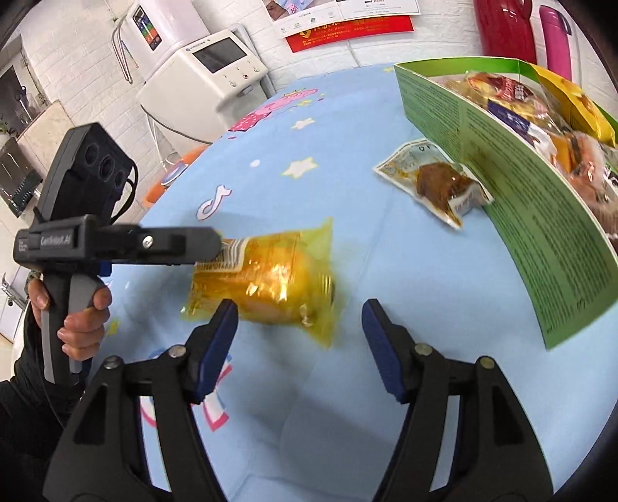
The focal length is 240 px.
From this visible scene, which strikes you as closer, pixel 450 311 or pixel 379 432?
pixel 379 432

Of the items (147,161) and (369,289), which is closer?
(369,289)

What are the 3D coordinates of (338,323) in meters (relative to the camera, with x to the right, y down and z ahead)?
(0.023, 0.046, 0.127)

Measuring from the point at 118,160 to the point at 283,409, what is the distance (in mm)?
228

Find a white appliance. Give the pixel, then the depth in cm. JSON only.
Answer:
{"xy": [205, 77], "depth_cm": 48.4}

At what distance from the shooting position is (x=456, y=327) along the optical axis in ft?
0.318

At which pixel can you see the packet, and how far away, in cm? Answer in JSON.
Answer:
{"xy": [278, 278], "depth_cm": 11.3}

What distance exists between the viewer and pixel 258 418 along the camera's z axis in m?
0.106

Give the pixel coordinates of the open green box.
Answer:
[502,155]

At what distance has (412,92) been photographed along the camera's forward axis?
0.576ft

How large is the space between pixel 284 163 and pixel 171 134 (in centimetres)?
76.1

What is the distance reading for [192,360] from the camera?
0.068 meters

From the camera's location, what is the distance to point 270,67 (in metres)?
0.618

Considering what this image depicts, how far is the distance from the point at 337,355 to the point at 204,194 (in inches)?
10.88

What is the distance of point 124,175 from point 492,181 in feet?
0.942

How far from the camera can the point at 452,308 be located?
4.10 inches

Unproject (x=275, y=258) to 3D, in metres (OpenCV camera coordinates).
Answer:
(-0.011, 0.008, 0.118)

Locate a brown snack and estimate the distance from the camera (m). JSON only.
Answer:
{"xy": [437, 182], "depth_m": 0.129}

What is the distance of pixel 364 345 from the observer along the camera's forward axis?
114 millimetres

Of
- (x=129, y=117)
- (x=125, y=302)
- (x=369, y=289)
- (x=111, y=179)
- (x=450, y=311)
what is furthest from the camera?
(x=129, y=117)

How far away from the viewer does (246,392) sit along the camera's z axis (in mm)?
119
